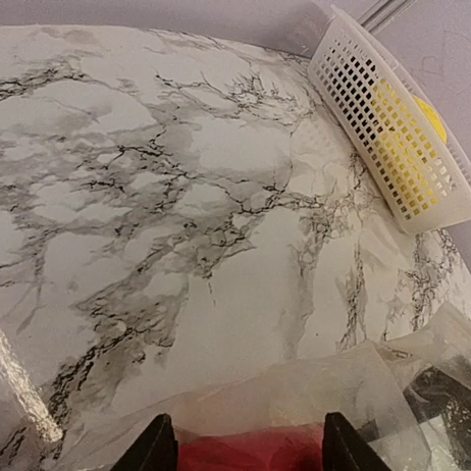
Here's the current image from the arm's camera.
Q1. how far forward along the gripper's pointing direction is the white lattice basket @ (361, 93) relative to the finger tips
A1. About 36.0 centimeters, forward only.

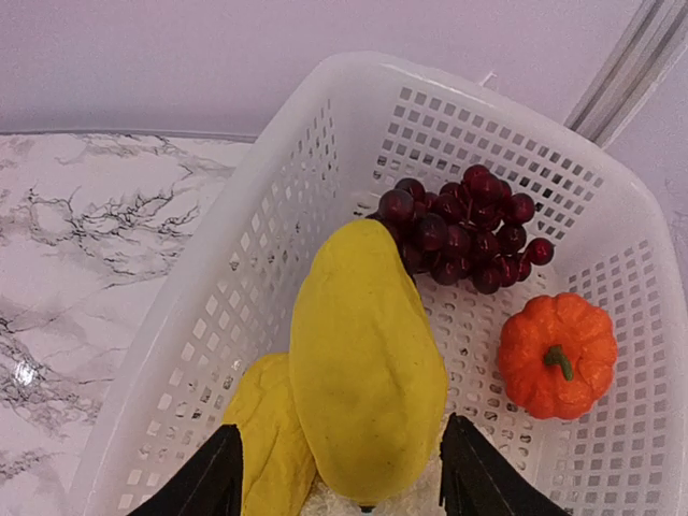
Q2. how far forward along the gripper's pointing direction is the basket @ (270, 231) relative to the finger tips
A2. About 9.7 centimeters, forward only.

